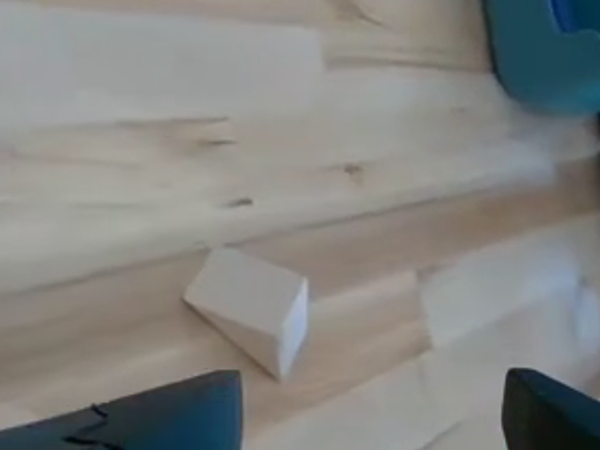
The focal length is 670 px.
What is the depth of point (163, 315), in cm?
25.0
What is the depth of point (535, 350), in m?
0.430
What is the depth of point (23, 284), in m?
0.216
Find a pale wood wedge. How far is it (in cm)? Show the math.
Position in the image: (251, 307)
Endpoints: (233, 342), (272, 263)
Span in the image = sqrt((272 - 233)^2 + (342 - 263)^2) = 88 px
Physical span: about 3.5 cm
Depth = focal length * physical span / span in the image = 670 * 3.5 / 88 = 26.6 cm
